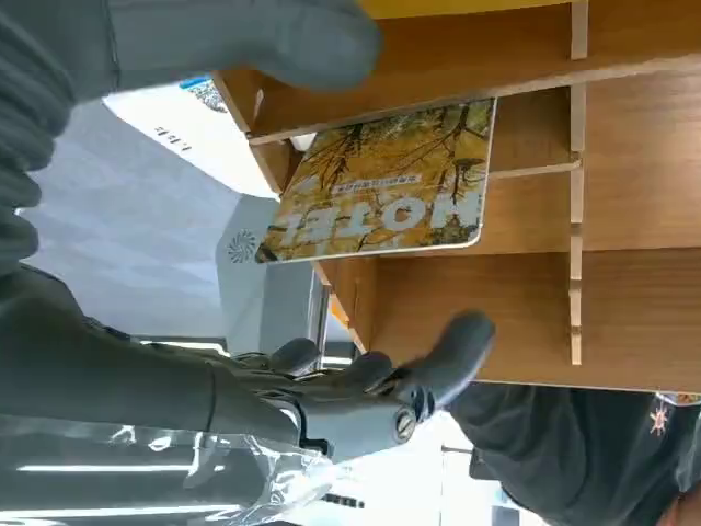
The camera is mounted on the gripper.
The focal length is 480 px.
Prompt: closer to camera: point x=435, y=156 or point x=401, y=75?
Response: Point x=435, y=156 is closest.

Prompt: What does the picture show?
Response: A dark grey robot hand is near wooden shelving and a card with a picture of trees on it, with a person in dark clothing in the background.

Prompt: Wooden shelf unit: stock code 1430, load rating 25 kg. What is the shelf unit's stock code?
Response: The shelf unit's stock code is 1430.

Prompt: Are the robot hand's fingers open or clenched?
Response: The fingers are open.

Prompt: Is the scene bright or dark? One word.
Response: Bright

